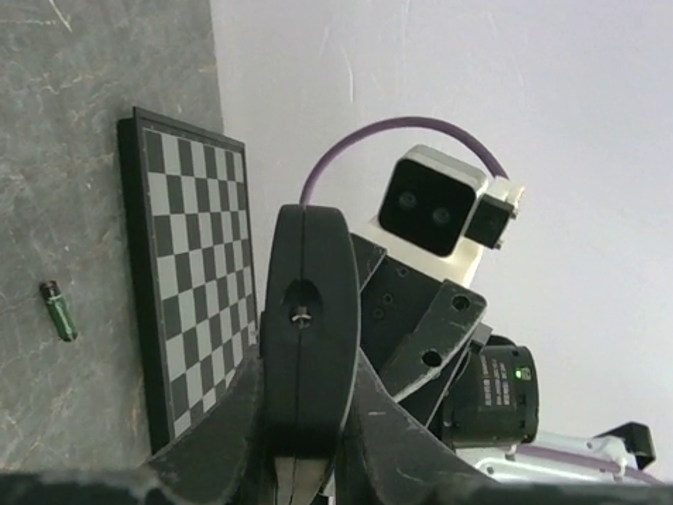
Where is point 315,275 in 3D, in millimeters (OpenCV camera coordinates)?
(-3, 4, 91)

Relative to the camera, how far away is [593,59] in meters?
0.756

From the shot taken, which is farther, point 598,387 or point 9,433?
point 598,387

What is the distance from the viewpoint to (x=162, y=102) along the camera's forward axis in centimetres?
58.9

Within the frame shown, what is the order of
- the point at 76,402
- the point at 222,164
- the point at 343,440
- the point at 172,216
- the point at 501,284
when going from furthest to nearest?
the point at 501,284 > the point at 222,164 > the point at 172,216 > the point at 76,402 > the point at 343,440

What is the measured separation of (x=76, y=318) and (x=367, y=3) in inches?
21.69

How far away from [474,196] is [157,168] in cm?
32.0

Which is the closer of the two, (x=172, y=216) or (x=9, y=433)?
(x=9, y=433)

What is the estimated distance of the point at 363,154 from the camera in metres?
0.801

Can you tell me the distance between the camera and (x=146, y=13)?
22.19 inches

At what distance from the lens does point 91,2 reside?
46.6 cm

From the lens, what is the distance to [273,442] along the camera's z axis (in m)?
0.094

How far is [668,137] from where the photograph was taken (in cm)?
76.0

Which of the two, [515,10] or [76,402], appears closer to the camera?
[76,402]

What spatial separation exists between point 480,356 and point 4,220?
0.284 metres

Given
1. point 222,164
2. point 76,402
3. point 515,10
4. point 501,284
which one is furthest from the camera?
point 501,284

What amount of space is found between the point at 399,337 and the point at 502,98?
22.84 inches

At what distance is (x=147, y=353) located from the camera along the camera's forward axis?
1.653 ft

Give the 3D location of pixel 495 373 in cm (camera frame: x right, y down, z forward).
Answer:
(8.8, 6.7, 33.7)

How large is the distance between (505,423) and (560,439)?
153 millimetres

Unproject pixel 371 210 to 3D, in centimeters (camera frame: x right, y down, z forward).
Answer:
(4.5, -5.4, 80.8)

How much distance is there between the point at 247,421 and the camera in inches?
3.68

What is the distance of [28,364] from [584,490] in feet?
1.270
